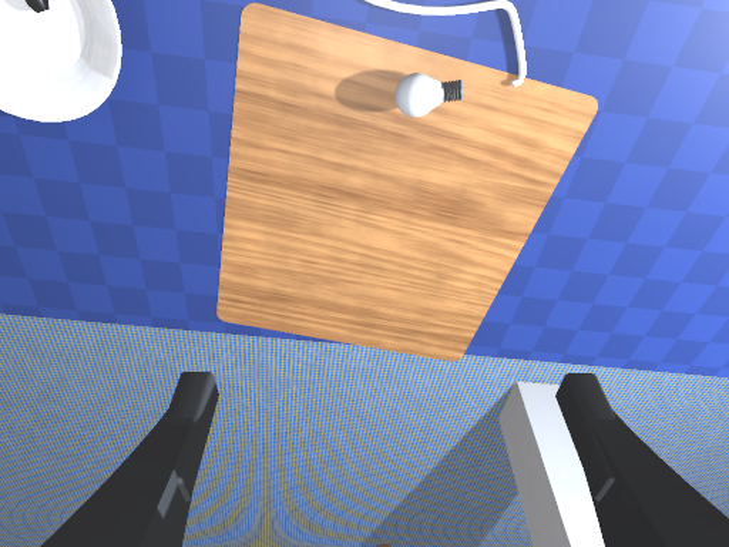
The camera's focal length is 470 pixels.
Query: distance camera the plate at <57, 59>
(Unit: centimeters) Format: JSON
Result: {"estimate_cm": 38.4}
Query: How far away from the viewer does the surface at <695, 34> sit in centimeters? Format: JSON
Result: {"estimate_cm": 37.7}
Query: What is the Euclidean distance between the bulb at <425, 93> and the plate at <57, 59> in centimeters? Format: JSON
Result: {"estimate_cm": 30.1}
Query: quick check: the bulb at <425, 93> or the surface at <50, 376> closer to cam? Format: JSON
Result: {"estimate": "bulb at <425, 93>"}
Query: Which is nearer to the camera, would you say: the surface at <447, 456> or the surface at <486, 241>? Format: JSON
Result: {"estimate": "surface at <486, 241>"}
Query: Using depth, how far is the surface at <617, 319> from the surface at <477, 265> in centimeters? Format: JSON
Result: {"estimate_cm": 19.8}
